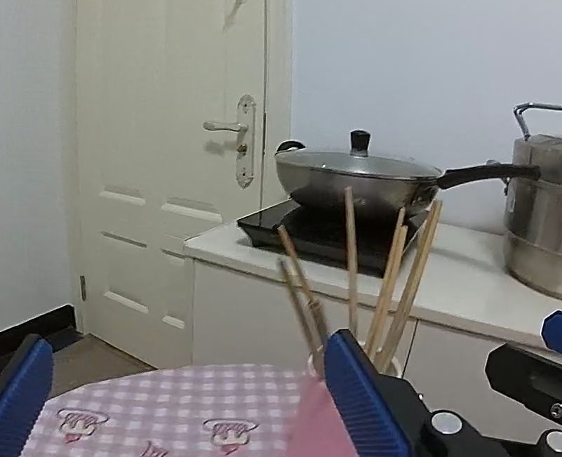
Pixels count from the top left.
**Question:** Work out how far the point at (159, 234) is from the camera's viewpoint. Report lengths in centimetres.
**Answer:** 142.7 cm

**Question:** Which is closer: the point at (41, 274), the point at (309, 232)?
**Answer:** The point at (309, 232)

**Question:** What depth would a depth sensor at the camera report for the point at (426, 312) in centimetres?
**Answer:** 55.9 cm

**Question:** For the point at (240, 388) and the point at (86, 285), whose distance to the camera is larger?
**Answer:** The point at (86, 285)

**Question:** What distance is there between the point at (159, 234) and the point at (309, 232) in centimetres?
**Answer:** 84.5 cm

